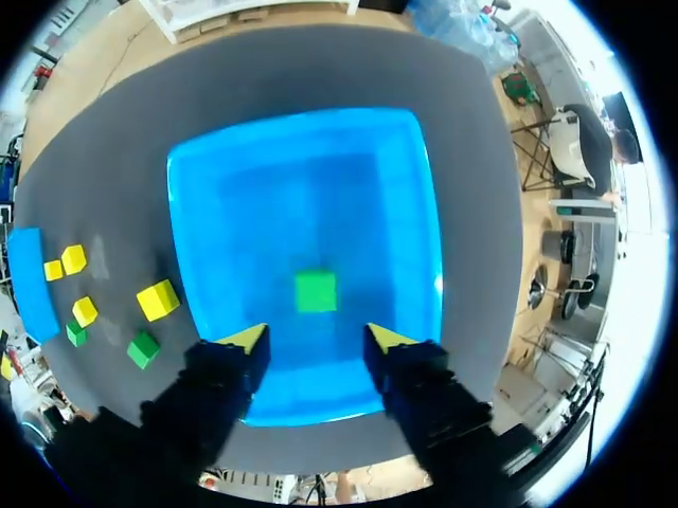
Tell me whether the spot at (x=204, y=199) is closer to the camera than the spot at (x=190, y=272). Nope
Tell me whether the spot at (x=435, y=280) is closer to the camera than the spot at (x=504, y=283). Yep
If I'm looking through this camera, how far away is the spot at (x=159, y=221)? 18.4 centimeters
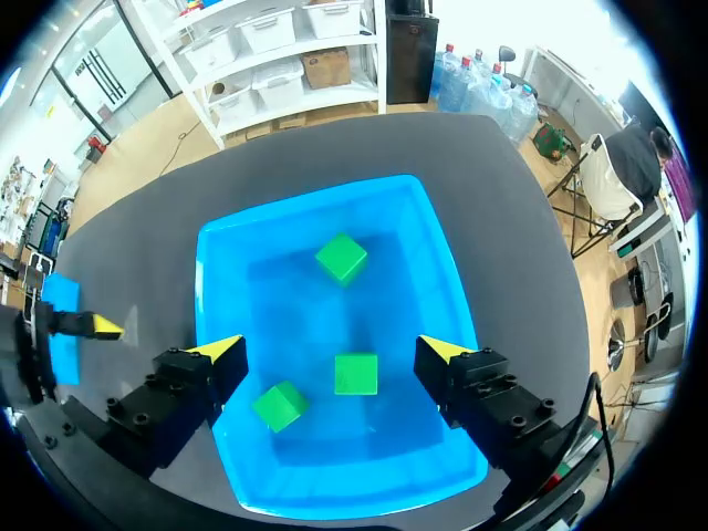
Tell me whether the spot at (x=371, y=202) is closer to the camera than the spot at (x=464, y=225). Yep
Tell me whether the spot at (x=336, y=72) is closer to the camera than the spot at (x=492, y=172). Nope
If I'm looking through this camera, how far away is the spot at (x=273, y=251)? 20.6 centimeters
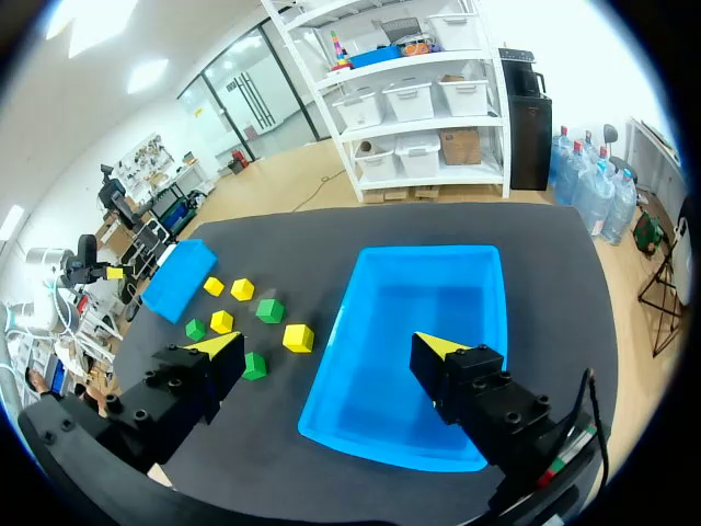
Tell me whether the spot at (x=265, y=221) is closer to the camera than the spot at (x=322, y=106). Yep
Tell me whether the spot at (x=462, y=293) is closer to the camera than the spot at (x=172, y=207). Yep
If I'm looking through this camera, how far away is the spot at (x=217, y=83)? 288.2 centimeters
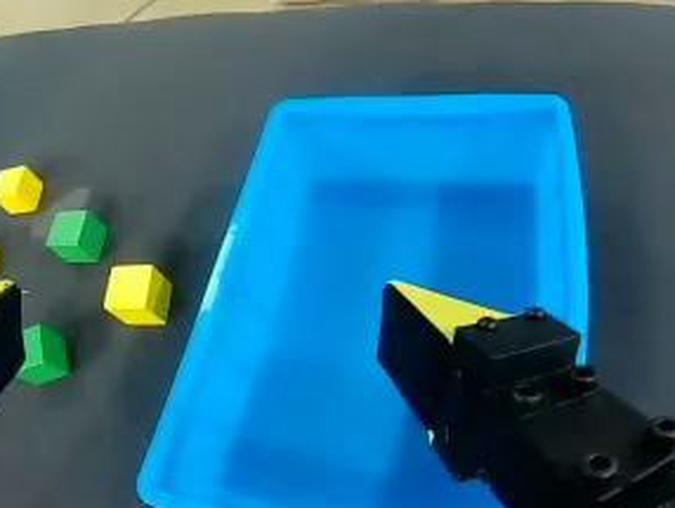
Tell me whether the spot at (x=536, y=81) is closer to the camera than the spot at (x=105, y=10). Yep
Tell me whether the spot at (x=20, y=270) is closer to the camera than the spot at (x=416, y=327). Nope
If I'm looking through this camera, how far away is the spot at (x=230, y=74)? 41.1 centimeters
